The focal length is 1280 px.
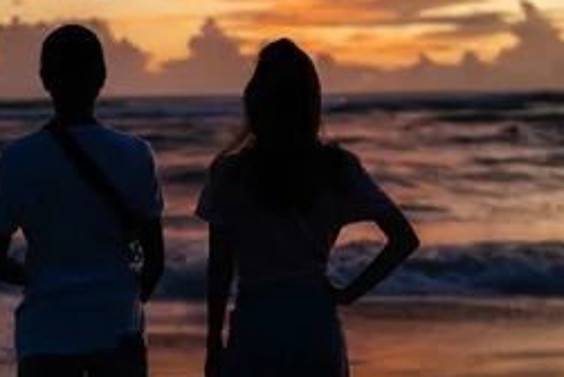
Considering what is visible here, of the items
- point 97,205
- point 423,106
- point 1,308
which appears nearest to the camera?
point 97,205

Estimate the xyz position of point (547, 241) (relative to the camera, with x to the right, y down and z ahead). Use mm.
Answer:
(3407, 682, 16649)

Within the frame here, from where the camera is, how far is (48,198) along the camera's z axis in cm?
349

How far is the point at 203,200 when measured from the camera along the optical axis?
3595mm

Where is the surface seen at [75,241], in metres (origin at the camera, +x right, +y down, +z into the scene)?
(-0.57, 0.14, 3.51)

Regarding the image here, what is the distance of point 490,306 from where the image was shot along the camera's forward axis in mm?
11793

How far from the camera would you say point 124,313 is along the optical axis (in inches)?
140

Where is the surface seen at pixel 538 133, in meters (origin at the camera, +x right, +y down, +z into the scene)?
(9.18, -1.96, 46.58)

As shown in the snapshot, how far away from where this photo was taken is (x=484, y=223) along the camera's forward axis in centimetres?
1932

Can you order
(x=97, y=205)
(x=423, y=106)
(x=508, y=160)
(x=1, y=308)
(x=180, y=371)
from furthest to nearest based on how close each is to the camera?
(x=423, y=106) → (x=508, y=160) → (x=1, y=308) → (x=180, y=371) → (x=97, y=205)

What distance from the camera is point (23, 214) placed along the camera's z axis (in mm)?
3510

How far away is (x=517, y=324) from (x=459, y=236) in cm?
683

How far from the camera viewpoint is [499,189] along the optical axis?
25631 millimetres

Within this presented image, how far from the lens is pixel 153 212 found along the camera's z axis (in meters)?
3.59

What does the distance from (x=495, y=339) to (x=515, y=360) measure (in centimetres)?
85

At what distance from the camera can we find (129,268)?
3589mm

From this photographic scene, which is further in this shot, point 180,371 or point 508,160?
point 508,160

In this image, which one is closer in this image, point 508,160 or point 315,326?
point 315,326

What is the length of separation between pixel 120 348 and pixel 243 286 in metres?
0.40

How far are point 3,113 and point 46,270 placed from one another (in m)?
64.8

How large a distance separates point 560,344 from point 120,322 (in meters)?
6.64

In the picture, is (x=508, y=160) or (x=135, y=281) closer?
(x=135, y=281)

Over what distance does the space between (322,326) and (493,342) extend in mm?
6339
